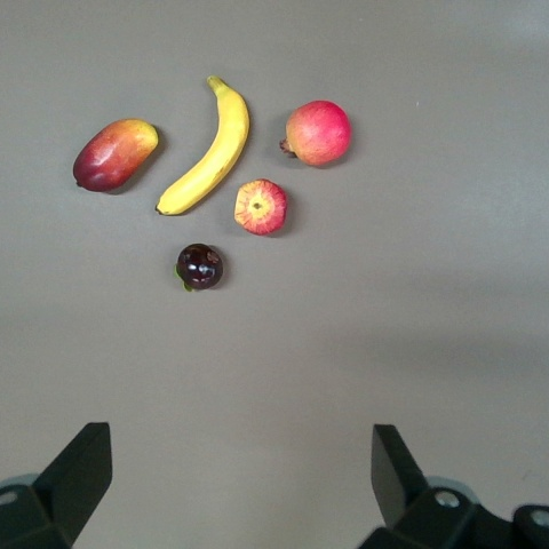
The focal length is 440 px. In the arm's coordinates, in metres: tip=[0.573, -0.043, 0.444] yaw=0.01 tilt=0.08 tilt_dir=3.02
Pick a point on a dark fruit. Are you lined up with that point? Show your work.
Dark fruit: pixel (200, 268)
Where the gripper would land: (287, 299)
Offset right in the picture ≈ -0.109 m
Offset up in the picture ≈ 0.046 m
Picture right, in the arm's axes = (cos(yaw), sin(yaw)) = (cos(0.01), sin(0.01)) = (1.000, 0.010)
Picture up, in the arm's axes = (-sin(yaw), cos(yaw)) = (-0.010, 1.000)
Move = offset right * picture right + offset up * picture up = -0.109 * (1.000, 0.010) + 0.046 * (-0.010, 1.000) = (-0.109, 0.045) m
Goal = tip + move = (0.573, -0.043) + (-0.109, 0.045) = (0.464, 0.002) m
Distance to move = sqrt((-0.109)^2 + 0.045^2) = 0.118 m
Lined up (within 0.02 m)? 0.118 >= 0.02, so no
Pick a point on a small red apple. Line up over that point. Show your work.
Small red apple: pixel (261, 205)
Where the gripper would land: (287, 299)
Offset right in the picture ≈ -0.029 m
Offset up in the picture ≈ 0.122 m
Picture right, in the arm's axes = (cos(yaw), sin(yaw)) = (cos(0.01), sin(0.01)) = (1.000, 0.010)
Picture up, in the arm's axes = (-sin(yaw), cos(yaw)) = (-0.010, 1.000)
Move = offset right * picture right + offset up * picture up = -0.029 * (1.000, 0.010) + 0.122 * (-0.010, 1.000) = (-0.030, 0.122) m
Goal = tip + move = (0.573, -0.043) + (-0.030, 0.122) = (0.543, 0.079) m
Distance to move = sqrt((-0.030)^2 + 0.122^2) = 0.126 m
Lined up before the move (within 0.02 m)? 0.126 >= 0.02, so no
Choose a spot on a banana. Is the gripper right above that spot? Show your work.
Banana: pixel (217, 160)
Where the gripper would land: (287, 299)
Offset right in the picture ≈ -0.084 m
Offset up in the picture ≈ 0.181 m
Picture right, in the arm's axes = (cos(yaw), sin(yaw)) = (cos(0.01), sin(0.01)) = (1.000, 0.010)
Picture up, in the arm's axes = (-sin(yaw), cos(yaw)) = (-0.010, 1.000)
Move = offset right * picture right + offset up * picture up = -0.084 * (1.000, 0.010) + 0.181 * (-0.010, 1.000) = (-0.086, 0.180) m
Goal = tip + move = (0.573, -0.043) + (-0.086, 0.180) = (0.487, 0.137) m
Distance to move = sqrt((-0.086)^2 + 0.180^2) = 0.199 m
Lined up (within 0.02 m)? 0.199 >= 0.02, so no
